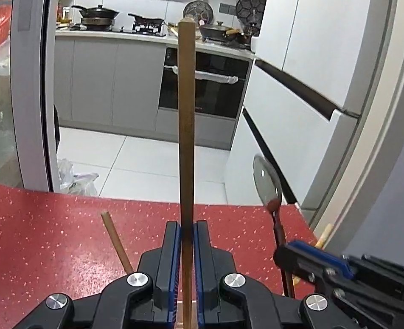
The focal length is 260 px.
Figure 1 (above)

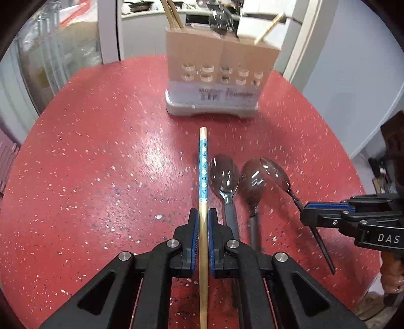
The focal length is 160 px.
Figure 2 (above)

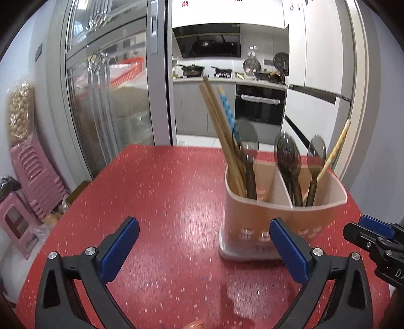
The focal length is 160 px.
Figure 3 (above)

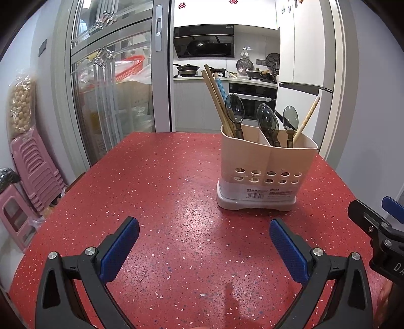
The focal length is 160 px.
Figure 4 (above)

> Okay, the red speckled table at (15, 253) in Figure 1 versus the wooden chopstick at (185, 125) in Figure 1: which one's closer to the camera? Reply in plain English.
Going with the wooden chopstick.
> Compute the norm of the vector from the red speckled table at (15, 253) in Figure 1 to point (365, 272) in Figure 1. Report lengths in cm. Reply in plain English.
Around 47.6 centimetres, point to point.
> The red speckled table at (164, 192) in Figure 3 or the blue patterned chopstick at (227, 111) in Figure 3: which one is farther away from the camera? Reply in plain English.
The more distant is the red speckled table.
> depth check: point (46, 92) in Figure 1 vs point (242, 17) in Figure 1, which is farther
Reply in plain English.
Point (242, 17) in Figure 1 sits farther back.
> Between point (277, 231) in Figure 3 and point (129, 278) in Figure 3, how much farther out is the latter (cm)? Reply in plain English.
It's 8.3 centimetres deeper.
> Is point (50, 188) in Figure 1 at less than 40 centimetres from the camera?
no
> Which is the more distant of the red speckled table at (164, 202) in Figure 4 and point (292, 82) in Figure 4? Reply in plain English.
I'd go with point (292, 82) in Figure 4.
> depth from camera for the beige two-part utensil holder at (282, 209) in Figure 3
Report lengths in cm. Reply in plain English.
Depth: 13.0 centimetres.
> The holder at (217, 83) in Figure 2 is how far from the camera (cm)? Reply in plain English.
It's 18.6 centimetres away.
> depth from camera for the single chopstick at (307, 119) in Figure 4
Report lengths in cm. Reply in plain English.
Estimated at 23.0 centimetres.
